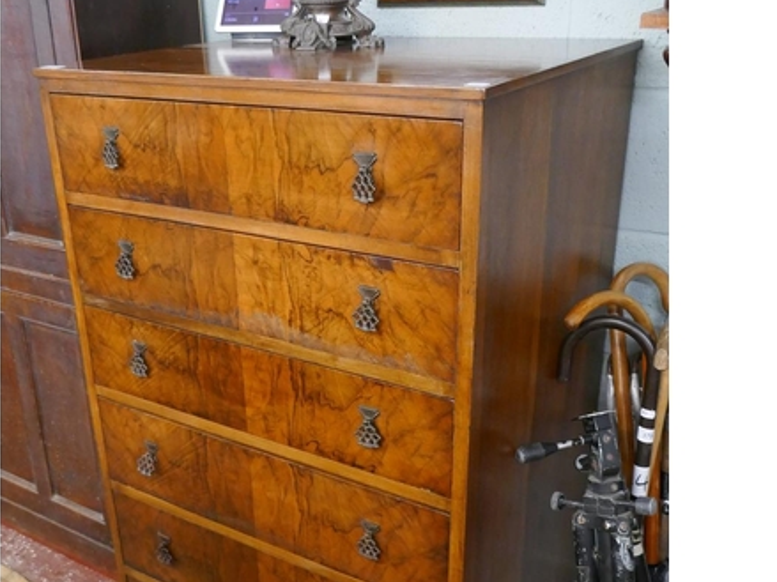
Operator: Need the top drawer @ (268, 163)'s length.
Robot: 0.60 m
